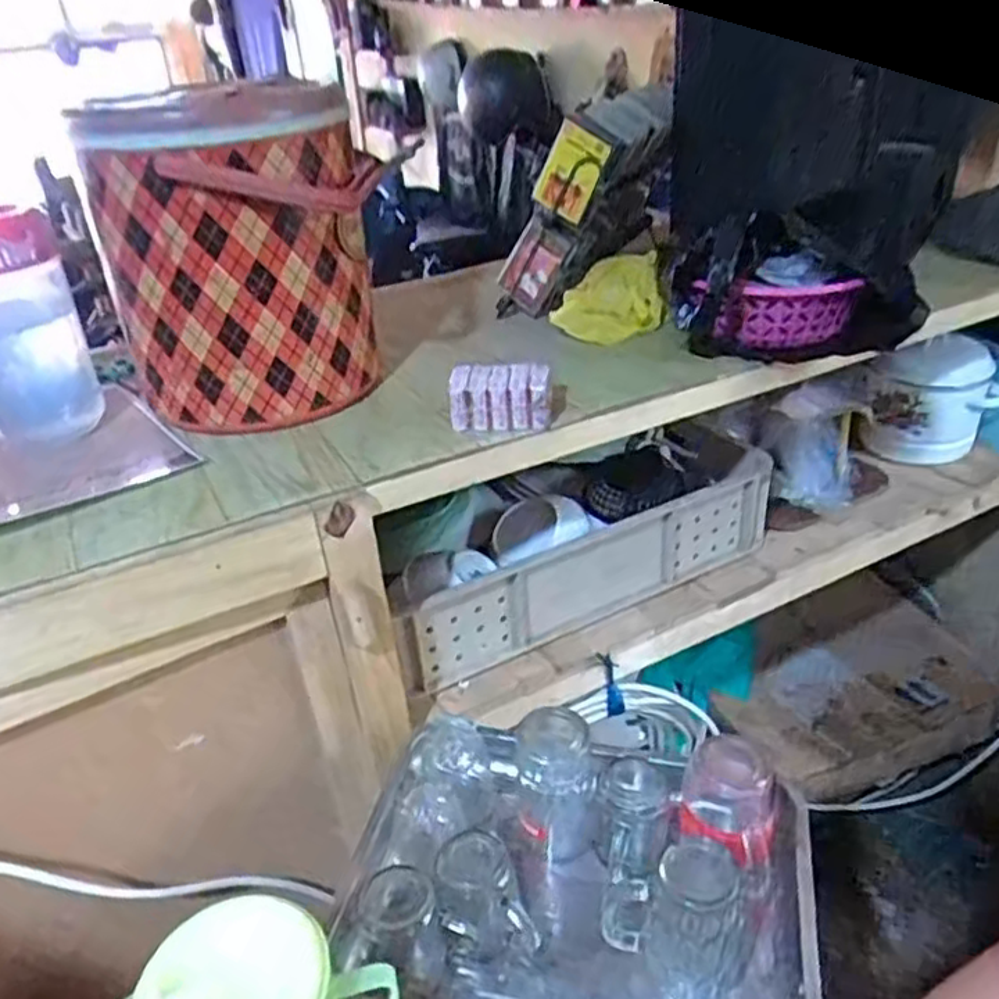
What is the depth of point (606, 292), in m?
1.039
